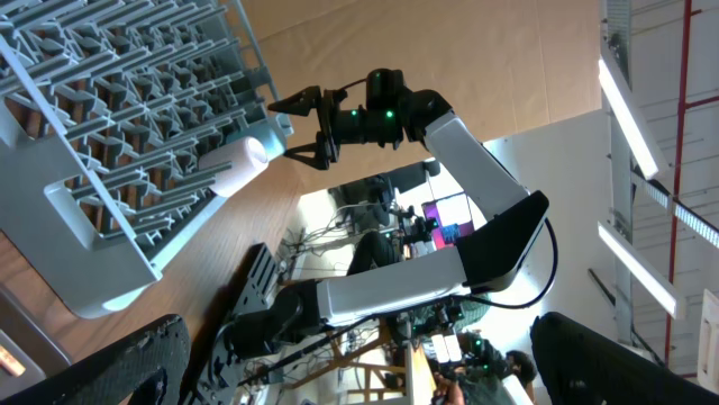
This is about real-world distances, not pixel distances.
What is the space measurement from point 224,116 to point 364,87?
367mm

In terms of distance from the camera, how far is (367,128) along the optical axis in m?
0.573

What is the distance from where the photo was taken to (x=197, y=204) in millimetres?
524

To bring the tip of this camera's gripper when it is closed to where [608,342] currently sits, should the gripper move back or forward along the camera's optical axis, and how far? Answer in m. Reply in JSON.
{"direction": "back", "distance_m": 0.021}

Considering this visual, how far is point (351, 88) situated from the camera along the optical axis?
34.60 inches

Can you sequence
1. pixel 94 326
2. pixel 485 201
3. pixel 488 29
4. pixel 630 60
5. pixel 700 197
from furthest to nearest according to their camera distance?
pixel 700 197
pixel 630 60
pixel 488 29
pixel 485 201
pixel 94 326

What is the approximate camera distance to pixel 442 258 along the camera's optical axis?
0.459m

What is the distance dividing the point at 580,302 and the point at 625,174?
1.696 m

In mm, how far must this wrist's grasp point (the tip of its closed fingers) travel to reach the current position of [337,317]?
402

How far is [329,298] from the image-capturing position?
0.487 meters

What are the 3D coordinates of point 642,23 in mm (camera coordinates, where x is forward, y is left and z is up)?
(2666, -2064, 1325)

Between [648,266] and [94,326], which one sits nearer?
[94,326]

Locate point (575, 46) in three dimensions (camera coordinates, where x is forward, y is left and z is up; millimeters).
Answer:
(797, -470, 344)

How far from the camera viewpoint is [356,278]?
488mm

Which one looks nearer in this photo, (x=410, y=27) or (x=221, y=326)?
(x=221, y=326)

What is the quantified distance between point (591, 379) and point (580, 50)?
92.4 centimetres

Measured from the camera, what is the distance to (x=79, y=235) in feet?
1.006

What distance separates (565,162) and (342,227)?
231.8 cm

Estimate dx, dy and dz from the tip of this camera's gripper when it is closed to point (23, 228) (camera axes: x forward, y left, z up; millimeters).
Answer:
(207, 283, 12)

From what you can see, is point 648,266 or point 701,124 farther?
point 648,266

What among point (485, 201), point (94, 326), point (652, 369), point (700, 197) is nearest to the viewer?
point (652, 369)

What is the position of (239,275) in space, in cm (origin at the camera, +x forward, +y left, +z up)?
(61.7, 20.7, -12.2)

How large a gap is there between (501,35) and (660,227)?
3.653 m

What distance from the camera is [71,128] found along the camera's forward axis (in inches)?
12.60

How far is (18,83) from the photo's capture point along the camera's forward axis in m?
0.256

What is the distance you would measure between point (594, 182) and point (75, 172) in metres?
4.181

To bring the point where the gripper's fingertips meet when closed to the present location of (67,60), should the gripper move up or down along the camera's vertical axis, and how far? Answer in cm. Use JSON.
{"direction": "up", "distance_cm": 15.2}
